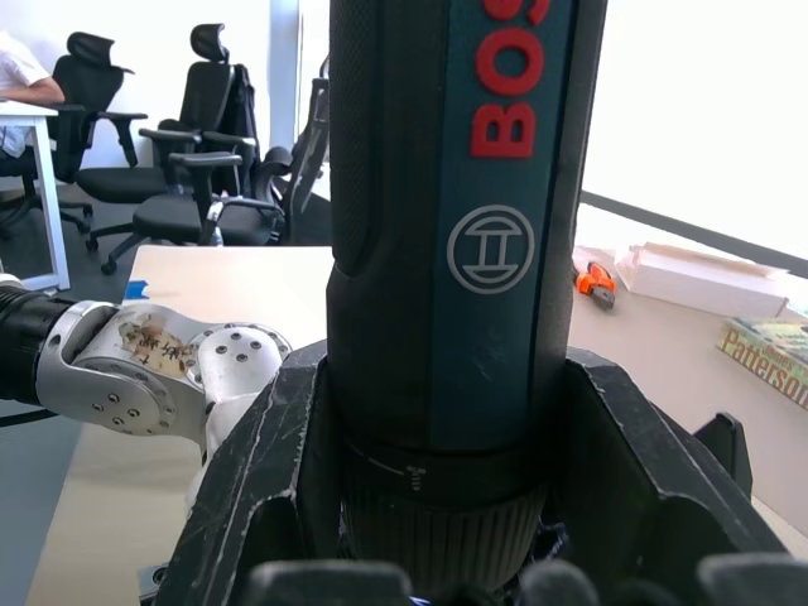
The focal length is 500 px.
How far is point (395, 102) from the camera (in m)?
0.059
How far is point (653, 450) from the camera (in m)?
0.060
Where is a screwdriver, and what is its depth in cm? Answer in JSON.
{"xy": [455, 253], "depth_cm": 6.2}
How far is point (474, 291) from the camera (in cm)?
6.3
